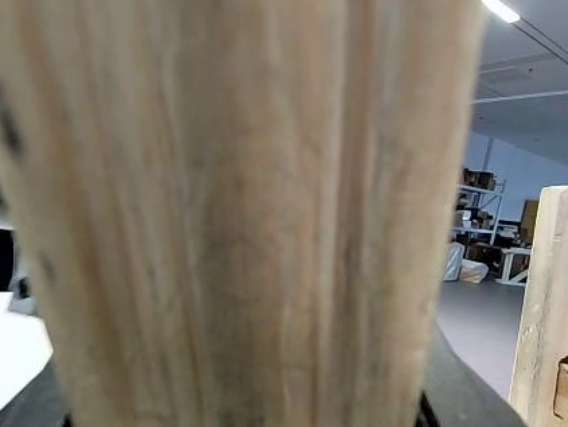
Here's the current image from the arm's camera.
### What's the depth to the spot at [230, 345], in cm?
5.2 centimeters

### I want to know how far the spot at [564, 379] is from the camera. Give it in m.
0.250 meters

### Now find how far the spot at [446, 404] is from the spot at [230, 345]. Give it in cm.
3.4 centimeters

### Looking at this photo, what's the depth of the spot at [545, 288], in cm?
24.5 centimeters

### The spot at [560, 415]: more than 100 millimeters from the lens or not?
yes

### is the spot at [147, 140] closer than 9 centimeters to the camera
yes

